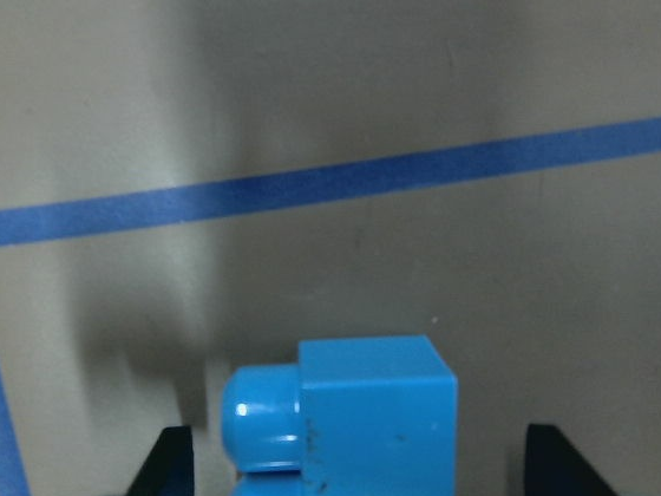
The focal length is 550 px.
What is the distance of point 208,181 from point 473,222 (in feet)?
0.25

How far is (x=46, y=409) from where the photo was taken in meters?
0.16

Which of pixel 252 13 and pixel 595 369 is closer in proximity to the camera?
pixel 252 13

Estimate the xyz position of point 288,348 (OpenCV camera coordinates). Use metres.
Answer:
(-0.012, 0.029, 0.160)

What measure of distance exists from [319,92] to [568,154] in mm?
73

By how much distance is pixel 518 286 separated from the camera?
162mm

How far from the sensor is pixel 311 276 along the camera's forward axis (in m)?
0.16

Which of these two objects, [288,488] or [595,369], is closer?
[288,488]

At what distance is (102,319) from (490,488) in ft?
0.42

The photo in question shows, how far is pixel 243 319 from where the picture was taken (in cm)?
15.7

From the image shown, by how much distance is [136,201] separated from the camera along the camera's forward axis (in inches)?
5.87

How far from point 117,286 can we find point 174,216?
0.084 ft

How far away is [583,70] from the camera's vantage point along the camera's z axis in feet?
0.50

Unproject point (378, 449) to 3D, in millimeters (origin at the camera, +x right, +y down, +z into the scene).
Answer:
(11, 48, 133)

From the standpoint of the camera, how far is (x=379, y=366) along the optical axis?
0.456 ft

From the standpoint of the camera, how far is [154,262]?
0.15 metres

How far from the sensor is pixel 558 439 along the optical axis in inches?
5.36

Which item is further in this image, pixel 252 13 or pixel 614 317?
pixel 614 317

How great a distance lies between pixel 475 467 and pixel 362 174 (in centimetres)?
9.8

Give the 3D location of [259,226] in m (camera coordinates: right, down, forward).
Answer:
(-0.020, -0.006, 0.153)
